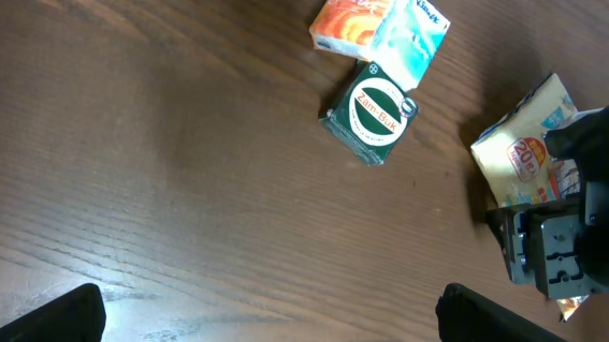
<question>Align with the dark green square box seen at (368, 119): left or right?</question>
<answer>Right.</answer>
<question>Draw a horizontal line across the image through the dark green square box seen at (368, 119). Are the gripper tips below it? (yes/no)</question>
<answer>Yes.</answer>
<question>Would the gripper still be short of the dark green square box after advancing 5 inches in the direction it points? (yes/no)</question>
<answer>Yes.</answer>
